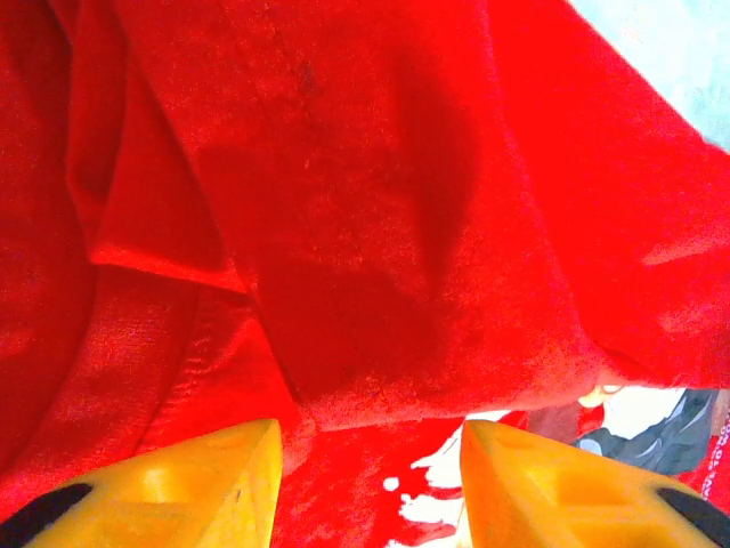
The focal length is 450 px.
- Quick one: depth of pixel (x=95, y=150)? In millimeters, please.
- ~81 millimeters.
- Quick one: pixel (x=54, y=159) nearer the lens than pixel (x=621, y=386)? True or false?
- True.
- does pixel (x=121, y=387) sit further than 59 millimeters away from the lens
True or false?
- True.
